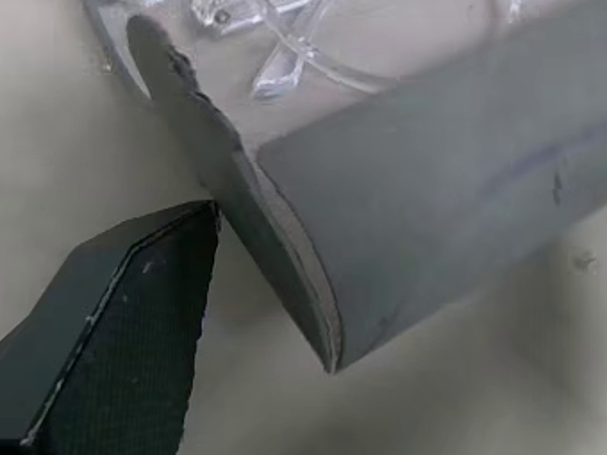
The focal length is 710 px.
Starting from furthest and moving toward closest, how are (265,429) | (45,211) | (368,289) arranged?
(45,211) > (265,429) > (368,289)

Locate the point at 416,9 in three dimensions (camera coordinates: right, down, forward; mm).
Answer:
(22, -42, 132)

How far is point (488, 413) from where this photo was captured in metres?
0.114

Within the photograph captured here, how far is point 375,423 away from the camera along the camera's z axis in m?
0.112

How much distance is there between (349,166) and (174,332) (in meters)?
0.029

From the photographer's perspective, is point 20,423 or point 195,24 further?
point 195,24

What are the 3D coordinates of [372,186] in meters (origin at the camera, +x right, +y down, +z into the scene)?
(0.008, -0.005, 0.081)

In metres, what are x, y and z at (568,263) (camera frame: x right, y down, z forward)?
(0.048, 0.006, 0.123)

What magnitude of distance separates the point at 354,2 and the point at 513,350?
0.231 ft

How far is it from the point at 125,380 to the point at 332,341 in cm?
2.4

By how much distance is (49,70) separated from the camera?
5.55 inches

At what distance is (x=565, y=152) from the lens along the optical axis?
9.3 centimetres

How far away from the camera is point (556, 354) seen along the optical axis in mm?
118

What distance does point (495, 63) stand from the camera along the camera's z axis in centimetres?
9.4

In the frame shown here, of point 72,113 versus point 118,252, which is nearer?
point 118,252

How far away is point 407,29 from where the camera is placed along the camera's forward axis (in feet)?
0.426

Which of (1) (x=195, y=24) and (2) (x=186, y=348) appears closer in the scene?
(2) (x=186, y=348)

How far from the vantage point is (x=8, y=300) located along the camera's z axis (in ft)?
0.403

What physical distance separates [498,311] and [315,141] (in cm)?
5.5

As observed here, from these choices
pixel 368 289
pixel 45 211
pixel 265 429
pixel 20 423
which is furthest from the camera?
pixel 45 211

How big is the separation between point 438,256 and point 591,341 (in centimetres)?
4.9

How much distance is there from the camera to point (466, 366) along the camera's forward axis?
117 millimetres

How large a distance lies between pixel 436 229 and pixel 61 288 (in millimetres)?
41
